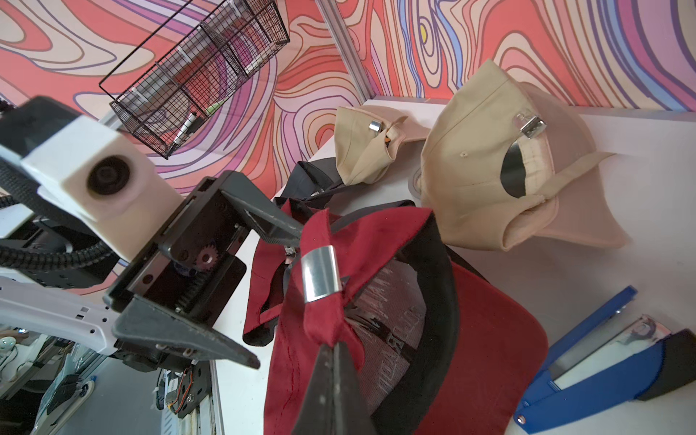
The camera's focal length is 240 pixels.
<question>What's the distance to the spot at pixel 76,33 from the camera position, in cm?</question>
<answer>47.3 cm</answer>
<question>Let me check the distance from the spot at pixel 328,49 to the spot at pixel 618,268. (Unit: cm)</question>
<answer>75.1 cm</answer>
<question>Could you work out the distance between the spot at pixel 466,95 and the spot at pixel 76,33, in cm?</question>
<answer>71.6 cm</answer>
<question>Is the spot at pixel 466,95 less than 21 cm out from the lens? Answer yes or no.</question>
<answer>no</answer>
<question>How far off is the spot at pixel 455,190 from whoever took this picture, in cm?</question>
<answer>34.1 cm</answer>
<question>I want to know how far the spot at pixel 618,268 is from the camera. (Unit: cm)</question>
<answer>25.2 cm</answer>
